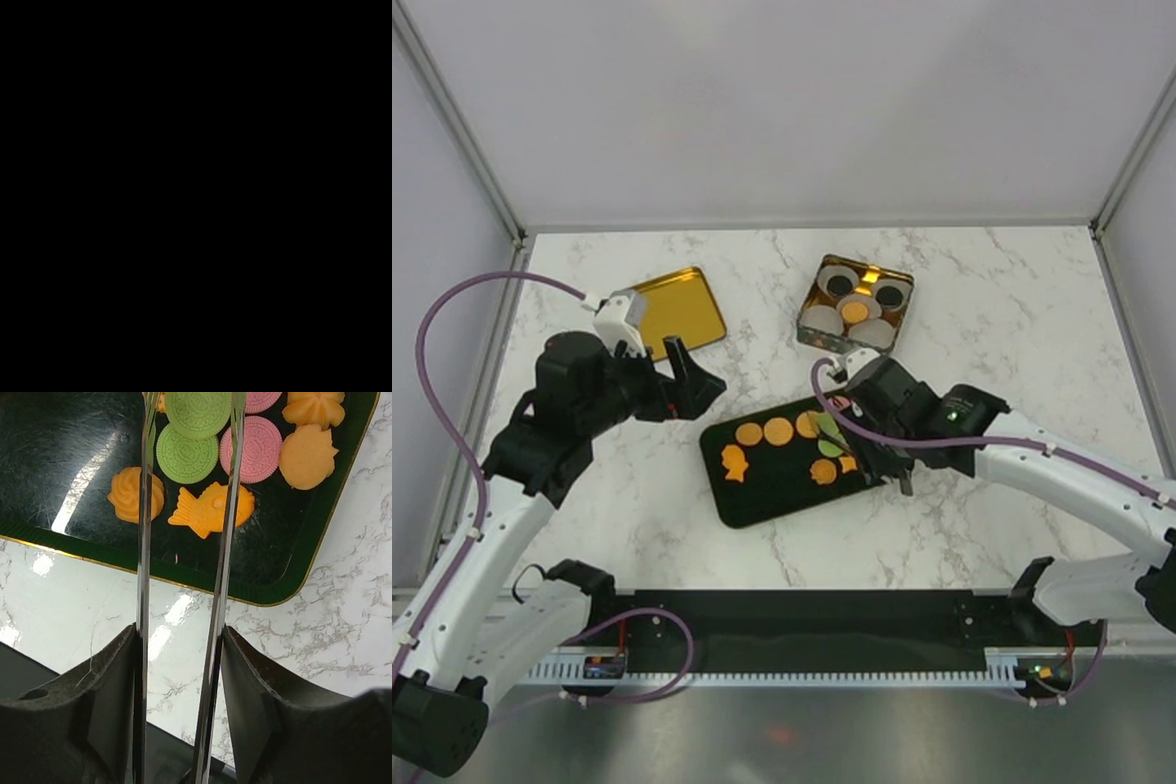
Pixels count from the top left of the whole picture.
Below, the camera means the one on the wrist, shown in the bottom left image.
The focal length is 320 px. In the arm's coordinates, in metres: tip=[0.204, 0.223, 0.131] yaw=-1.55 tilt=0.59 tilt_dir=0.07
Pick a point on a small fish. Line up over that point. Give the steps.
Small fish: pixel (205, 506)
Spot straight below the gripper: (184, 580)
Gap right in the picture ≈ 0.016 m
Gap up in the picture ≈ 0.055 m
Picture right, in the arm's axes = (cos(yaw), sin(yaw)) = (cos(-1.55), sin(-1.55)) = (0.021, -1.000)
Picture up, in the arm's axes = (-sin(yaw), cos(yaw)) = (1.000, 0.021)
Move = gap right × picture right + gap up × picture up = 0.016 × (0.021, -1.000) + 0.055 × (1.000, 0.021) = (0.055, -0.015) m
New position = tip + move = (0.204, 0.223) + (0.055, -0.015) = (0.259, 0.208) m
Length of the move = √(0.055² + (-0.015)²) = 0.057 m
Lined up before the move (within 0.02 m)? 0.057 ≥ 0.02, so no
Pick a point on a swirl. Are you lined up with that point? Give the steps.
Swirl: pixel (128, 493)
Spot straight below the gripper: (184, 580)
Gap right in the picture ≈ -0.040 m
Gap up in the picture ≈ 0.064 m
Picture right, in the arm's axes = (cos(yaw), sin(yaw)) = (cos(-1.55), sin(-1.55)) = (0.021, -1.000)
Picture up, in the arm's axes = (-sin(yaw), cos(yaw)) = (1.000, 0.021)
Move = gap right × picture right + gap up × picture up = -0.040 × (0.021, -1.000) + 0.064 × (1.000, 0.021) = (0.063, 0.041) m
New position = tip + move = (0.204, 0.223) + (0.063, 0.041) = (0.267, 0.264) m
Length of the move = √(0.063² + 0.041²) = 0.075 m
Lined up (within 0.02 m)? 0.075 ≥ 0.02, so no
